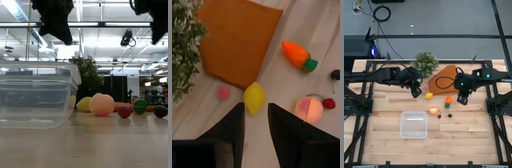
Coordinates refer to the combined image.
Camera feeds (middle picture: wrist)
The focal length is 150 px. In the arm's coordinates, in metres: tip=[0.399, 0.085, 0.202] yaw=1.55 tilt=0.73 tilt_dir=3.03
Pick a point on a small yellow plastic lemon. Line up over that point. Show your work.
Small yellow plastic lemon: pixel (254, 97)
Where the gripper would land: (239, 132)
Gap right in the picture: about 0.024 m
Gap up in the picture: about 0.062 m
Picture right, in the arm's axes = (cos(yaw), sin(yaw)) = (cos(1.55), sin(1.55)) = (0.021, 1.000)
Picture up, in the arm's axes = (-sin(yaw), cos(yaw)) = (-1.000, 0.021)
Move = gap right * picture right + gap up * picture up = 0.024 * (0.021, 1.000) + 0.062 * (-1.000, 0.021) = (-0.061, 0.025) m
Target = tip + move = (0.399, 0.085) + (-0.061, 0.025) = (0.338, 0.110) m
Length of the move = sqrt((-0.061)^2 + 0.025^2) = 0.066 m
Lined up to begin with (within 0.02 m)? 0.066 >= 0.02, so no
